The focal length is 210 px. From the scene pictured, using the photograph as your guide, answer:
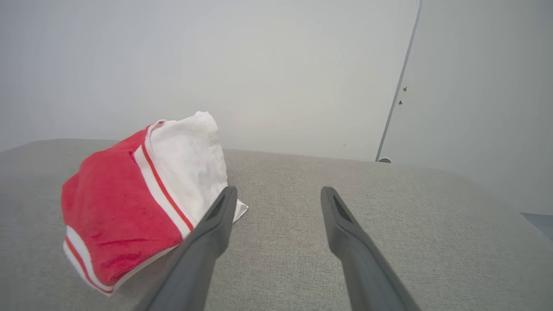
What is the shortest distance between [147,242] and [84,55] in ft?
2.314

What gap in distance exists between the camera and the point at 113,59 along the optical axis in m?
0.585

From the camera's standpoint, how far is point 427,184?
374 millimetres

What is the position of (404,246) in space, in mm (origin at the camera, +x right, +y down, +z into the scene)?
(148, 106, 245)

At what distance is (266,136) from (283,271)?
467mm

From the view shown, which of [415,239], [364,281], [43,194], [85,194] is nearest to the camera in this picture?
[364,281]

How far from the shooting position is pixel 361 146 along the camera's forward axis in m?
0.632

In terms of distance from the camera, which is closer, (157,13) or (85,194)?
(85,194)

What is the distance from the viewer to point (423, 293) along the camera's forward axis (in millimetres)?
199

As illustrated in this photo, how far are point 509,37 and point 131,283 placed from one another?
83.7 cm

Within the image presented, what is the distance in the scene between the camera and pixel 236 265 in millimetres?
217

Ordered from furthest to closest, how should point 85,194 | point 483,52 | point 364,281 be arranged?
point 483,52 > point 85,194 > point 364,281

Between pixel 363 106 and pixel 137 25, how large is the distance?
623 mm

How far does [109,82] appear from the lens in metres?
0.618

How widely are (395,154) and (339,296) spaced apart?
0.556m

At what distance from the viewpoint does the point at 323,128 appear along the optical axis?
618mm

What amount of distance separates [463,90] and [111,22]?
93.2cm

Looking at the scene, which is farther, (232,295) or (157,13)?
(157,13)

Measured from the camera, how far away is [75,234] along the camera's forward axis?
0.165 metres

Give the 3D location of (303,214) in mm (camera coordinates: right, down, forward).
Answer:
(36, 78, 280)

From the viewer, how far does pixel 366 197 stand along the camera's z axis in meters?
0.322

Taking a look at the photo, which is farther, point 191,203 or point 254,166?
point 254,166

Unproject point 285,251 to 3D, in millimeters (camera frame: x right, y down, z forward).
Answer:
(11, 104, 232)
